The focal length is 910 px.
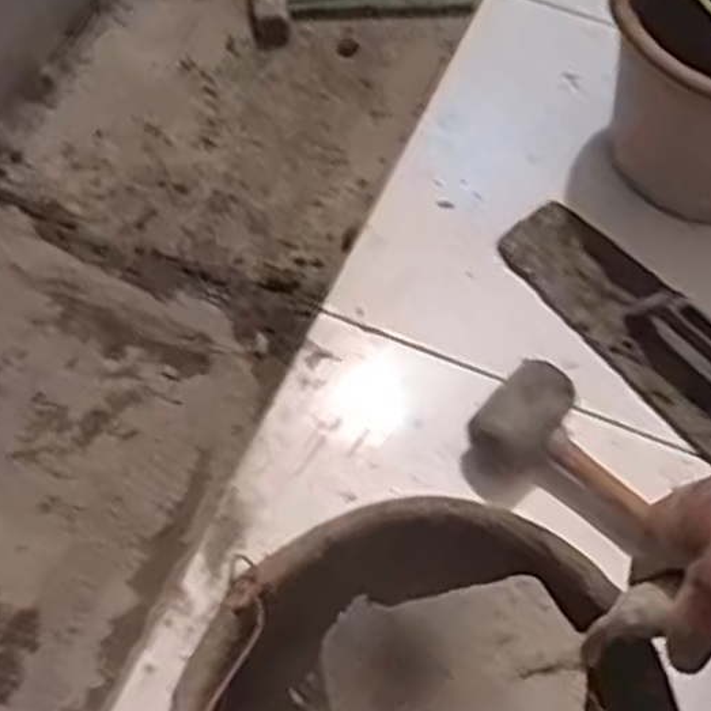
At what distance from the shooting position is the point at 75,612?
0.700m

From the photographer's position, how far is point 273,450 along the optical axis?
765 millimetres

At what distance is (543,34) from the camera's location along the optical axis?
103.4 cm

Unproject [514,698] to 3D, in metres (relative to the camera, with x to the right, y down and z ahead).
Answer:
(0.083, 0.178, 0.471)

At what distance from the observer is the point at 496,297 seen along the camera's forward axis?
86.3cm

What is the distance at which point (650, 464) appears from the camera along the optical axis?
2.564ft

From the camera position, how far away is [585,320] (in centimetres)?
84.4

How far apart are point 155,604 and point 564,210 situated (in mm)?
539

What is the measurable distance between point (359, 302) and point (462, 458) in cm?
18.4

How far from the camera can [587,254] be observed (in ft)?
2.890

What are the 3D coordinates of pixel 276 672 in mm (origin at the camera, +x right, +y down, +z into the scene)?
(-49, 199, 570)

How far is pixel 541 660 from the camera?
47.9cm

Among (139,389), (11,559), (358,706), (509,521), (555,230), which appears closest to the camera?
(358,706)

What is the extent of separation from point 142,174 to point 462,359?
15.72 inches

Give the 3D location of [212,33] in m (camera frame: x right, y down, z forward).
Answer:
(-0.167, -0.376, 1.079)

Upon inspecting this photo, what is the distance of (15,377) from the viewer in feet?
2.627

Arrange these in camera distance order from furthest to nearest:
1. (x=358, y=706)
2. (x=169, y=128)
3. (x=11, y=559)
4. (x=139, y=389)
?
(x=169, y=128) → (x=139, y=389) → (x=11, y=559) → (x=358, y=706)

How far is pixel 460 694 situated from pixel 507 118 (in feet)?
2.145

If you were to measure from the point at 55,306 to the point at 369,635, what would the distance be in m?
0.487

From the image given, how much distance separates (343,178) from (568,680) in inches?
24.74

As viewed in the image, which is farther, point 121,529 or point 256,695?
point 121,529

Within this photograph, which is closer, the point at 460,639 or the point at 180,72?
the point at 460,639

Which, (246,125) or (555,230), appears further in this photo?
(246,125)
